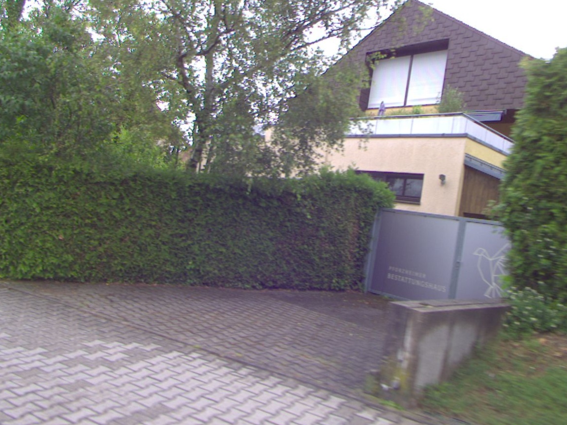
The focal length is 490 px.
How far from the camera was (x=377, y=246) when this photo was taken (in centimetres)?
1053

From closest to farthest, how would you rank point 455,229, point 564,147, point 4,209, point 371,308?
point 564,147 < point 4,209 < point 371,308 < point 455,229

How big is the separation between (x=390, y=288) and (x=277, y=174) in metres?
3.80

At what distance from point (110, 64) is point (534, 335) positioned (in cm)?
578

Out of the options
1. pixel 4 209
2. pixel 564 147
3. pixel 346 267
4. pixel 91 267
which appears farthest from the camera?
pixel 346 267

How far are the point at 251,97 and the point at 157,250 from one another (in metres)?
2.96

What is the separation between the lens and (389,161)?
13.1 metres

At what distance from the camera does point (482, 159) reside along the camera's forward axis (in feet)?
40.2

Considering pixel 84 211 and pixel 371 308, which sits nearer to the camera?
pixel 84 211

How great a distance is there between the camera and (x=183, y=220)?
8220 mm

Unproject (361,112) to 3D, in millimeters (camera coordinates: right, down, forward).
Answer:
(1291, -1592, 8030)

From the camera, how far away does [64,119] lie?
862 centimetres

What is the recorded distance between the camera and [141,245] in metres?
7.87

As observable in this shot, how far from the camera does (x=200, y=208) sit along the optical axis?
8.32m

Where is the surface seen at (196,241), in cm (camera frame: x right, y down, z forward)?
(-147, 48, 833)

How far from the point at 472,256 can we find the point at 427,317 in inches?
56.7

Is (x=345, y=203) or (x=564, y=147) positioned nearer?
(x=564, y=147)

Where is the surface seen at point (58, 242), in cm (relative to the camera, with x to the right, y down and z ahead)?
(-330, 43, 724)

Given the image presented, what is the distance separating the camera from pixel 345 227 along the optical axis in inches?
390

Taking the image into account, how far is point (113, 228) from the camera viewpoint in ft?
25.0

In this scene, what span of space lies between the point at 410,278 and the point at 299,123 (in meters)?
4.14

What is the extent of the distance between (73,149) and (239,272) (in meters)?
3.40

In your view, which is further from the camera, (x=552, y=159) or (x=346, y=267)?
(x=346, y=267)
